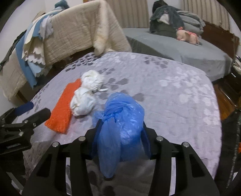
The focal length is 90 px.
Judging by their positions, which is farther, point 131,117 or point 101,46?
point 101,46

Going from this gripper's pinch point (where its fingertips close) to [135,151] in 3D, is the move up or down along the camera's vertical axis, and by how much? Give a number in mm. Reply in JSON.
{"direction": "down", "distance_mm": 23}

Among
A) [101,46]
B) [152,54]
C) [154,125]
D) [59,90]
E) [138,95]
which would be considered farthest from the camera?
[152,54]

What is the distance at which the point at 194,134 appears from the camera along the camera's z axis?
0.362ft

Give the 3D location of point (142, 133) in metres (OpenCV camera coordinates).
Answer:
(0.024, 0.038, 0.095)

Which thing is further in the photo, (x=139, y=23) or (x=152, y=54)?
(x=139, y=23)

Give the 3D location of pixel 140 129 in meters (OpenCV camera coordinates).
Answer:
(0.023, 0.036, 0.101)

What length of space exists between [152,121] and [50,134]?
0.206 metres

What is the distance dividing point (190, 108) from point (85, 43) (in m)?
0.510

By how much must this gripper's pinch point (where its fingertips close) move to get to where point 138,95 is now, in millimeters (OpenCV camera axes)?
(34, -43, 59)

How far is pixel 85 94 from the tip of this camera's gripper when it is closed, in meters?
0.083

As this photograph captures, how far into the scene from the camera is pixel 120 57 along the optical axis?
320mm

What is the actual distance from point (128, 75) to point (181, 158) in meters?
0.223

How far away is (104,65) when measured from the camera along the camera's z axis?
29.9cm

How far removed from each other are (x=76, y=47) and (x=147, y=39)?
63.4 cm

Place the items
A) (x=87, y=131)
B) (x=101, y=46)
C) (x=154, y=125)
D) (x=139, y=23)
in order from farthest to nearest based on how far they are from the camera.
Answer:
(x=139, y=23) → (x=101, y=46) → (x=154, y=125) → (x=87, y=131)

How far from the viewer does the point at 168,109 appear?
0.509ft

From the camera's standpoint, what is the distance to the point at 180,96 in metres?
0.170

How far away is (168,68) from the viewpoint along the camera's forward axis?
24.5 cm

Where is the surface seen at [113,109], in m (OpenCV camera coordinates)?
(-0.009, 0.014, 0.116)

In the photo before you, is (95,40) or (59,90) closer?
(59,90)

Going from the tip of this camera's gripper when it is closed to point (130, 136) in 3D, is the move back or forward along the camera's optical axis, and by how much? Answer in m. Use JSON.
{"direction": "back", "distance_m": 0.038}

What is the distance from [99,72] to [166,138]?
0.244 meters

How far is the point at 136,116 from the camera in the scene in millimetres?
107

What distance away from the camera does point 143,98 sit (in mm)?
183

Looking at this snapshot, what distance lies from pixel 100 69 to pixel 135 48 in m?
0.789

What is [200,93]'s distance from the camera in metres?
0.162
